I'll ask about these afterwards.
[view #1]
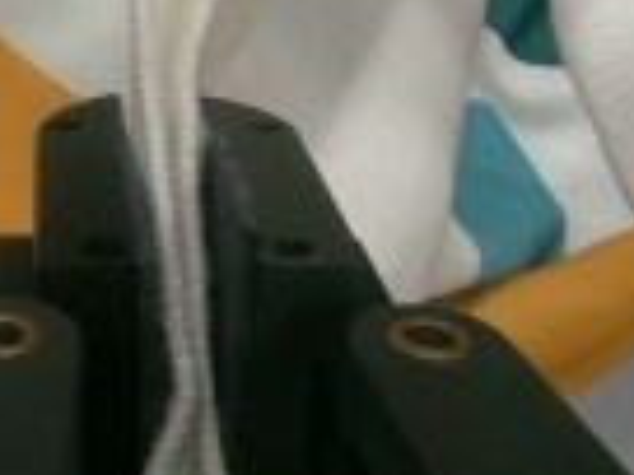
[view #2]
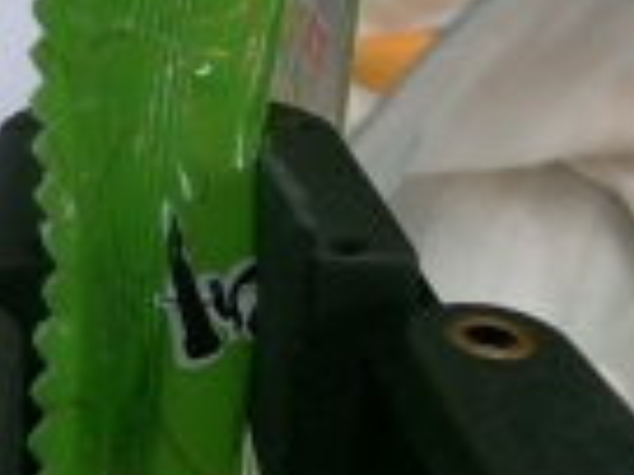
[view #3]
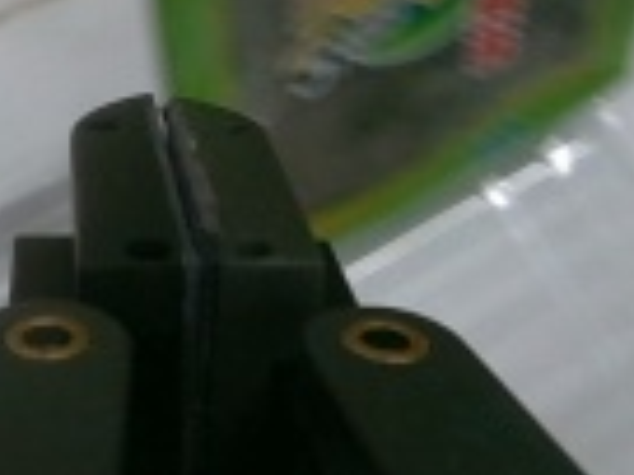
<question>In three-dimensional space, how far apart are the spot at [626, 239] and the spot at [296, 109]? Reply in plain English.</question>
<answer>About 105 mm apart.</answer>
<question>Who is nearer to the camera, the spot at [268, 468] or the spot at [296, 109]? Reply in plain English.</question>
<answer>The spot at [268, 468], I think.</answer>
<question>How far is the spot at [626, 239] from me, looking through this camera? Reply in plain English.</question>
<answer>That's 244 mm.</answer>
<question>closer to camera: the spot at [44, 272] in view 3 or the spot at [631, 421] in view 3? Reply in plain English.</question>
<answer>The spot at [44, 272] in view 3 is nearer.</answer>
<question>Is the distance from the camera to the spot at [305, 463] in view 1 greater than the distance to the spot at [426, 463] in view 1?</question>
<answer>yes</answer>
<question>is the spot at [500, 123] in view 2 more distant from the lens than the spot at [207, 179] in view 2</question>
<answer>yes</answer>
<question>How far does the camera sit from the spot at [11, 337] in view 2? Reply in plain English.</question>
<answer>75 mm or so.</answer>
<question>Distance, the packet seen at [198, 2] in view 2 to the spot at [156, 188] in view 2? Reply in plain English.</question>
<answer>That's roughly 19 mm.</answer>
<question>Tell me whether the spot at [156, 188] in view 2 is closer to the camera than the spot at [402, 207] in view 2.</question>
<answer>yes</answer>
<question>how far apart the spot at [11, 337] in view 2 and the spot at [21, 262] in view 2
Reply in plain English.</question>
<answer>Straight line: 11 mm.</answer>
